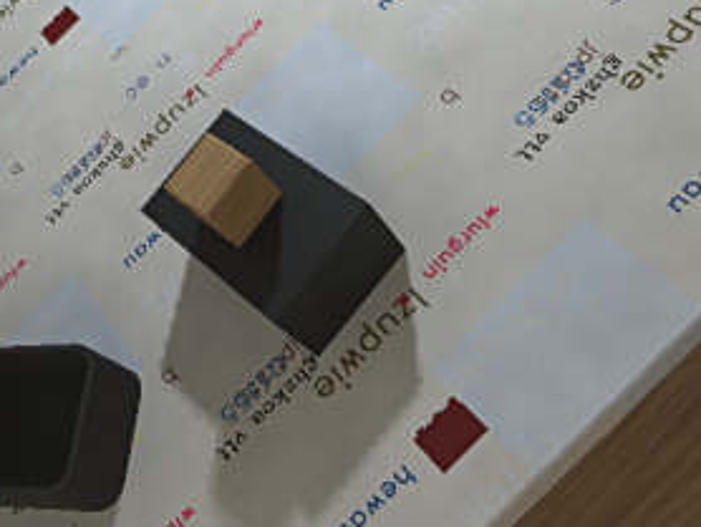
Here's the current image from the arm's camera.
Query: I'm trying to tell which is farther from the camera, the box located at column 293, row 243 or the tray located at column 28, row 427.
a: the tray b: the box
Result: a
Query: So how far away from us is point column 482, row 74 in this picture?
a: 15.2 in b: 22.2 in
Result: b
Query: What's the camera depth reading for the cube located at column 223, row 190?
a: 157.6 in b: 18.7 in c: 77.5 in d: 38.1 in
Result: b
Query: Can you estimate how far point column 656, row 61 is from the box located at column 293, row 243?
a: 3.9 in b: 9.0 in c: 2.5 in d: 5.9 in
Result: b
Query: Say the depth of point column 81, row 472.
a: 11.5 in b: 61.5 in c: 20.1 in d: 35.1 in
Result: c
Query: How far are the tray located at column 28, row 427 and the cube located at column 223, row 190 from each other?
a: 9.1 in b: 16.8 in
Result: a
Query: Tell me how far it is between point column 482, row 74 and point column 92, row 387.
a: 24.3 in b: 11.8 in c: 49.9 in d: 102.7 in
Result: b
